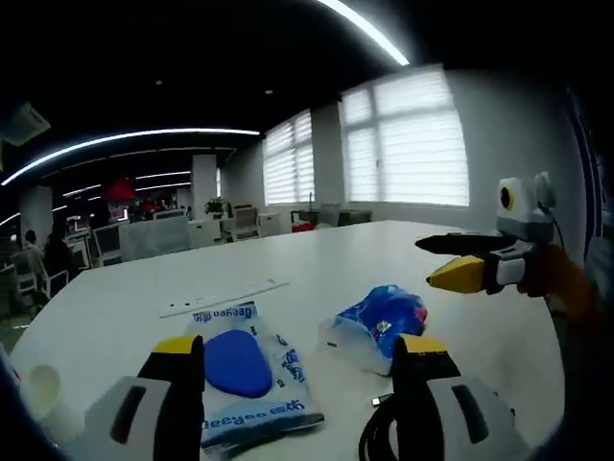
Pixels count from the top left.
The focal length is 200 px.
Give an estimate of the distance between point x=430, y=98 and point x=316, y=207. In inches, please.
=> Roughly 98.5 inches.
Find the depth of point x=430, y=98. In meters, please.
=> Roughly 1.513 meters.
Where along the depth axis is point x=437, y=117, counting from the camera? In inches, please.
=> Roughly 60.2 inches.
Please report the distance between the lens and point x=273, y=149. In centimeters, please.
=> Roughly 426.2 centimeters.
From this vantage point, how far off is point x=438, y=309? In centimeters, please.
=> Roughly 27.8 centimeters.
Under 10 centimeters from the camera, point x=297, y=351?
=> No.
